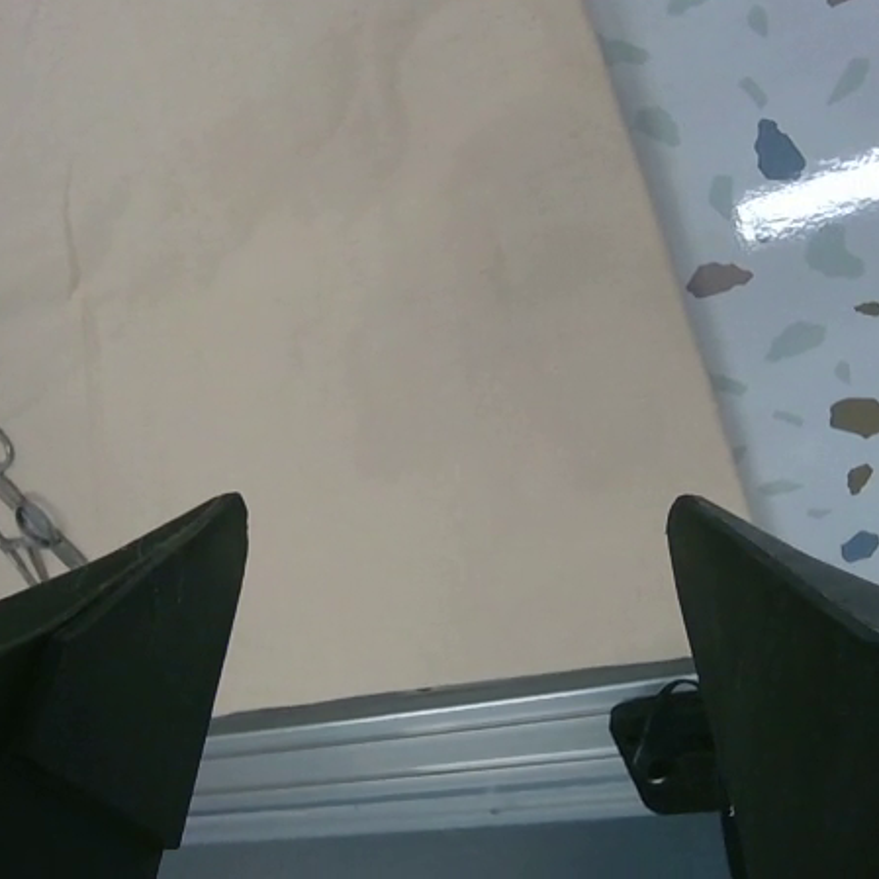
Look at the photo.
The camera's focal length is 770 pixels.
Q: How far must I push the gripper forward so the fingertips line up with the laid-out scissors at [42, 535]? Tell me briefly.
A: It's 12.6 cm.
